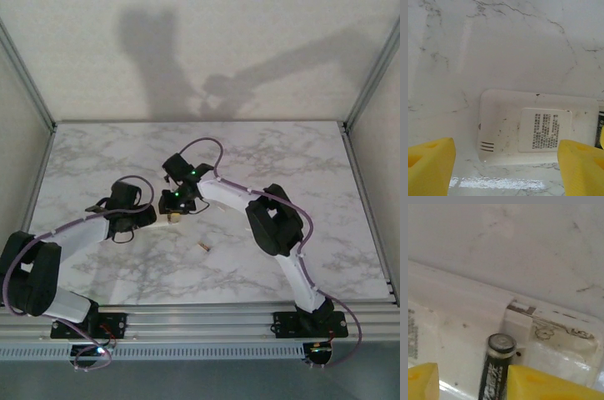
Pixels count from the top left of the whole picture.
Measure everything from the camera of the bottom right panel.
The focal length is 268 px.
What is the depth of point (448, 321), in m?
0.106
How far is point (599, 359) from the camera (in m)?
0.091
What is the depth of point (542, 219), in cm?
9.7
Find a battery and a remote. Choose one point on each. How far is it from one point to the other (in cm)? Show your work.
Battery: pixel (493, 380), depth ≈ 9.3 cm
Remote: pixel (444, 313), depth ≈ 10.7 cm
Offset in the image plane ≈ 2.8 cm
Depth offset = 10.7 - 9.3 = 1.4 cm
Straight-line distance = sqrt(offset in the image plane^2 + depth offset^2) = sqrt(2.8^2 + 1.4^2) = 3.1 cm
